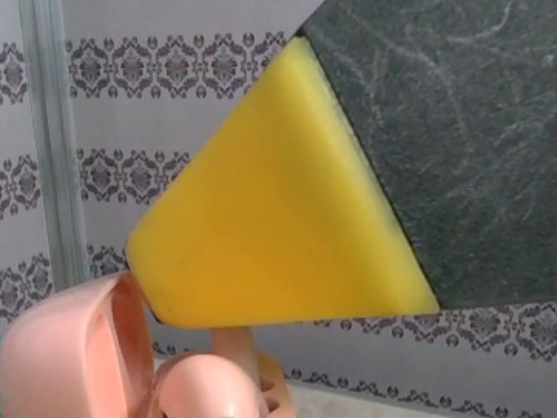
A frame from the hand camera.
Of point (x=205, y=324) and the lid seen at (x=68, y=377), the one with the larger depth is point (x=205, y=324).
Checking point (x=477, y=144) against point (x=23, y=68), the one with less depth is point (x=477, y=144).
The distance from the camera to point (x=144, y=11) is seventy centimetres.
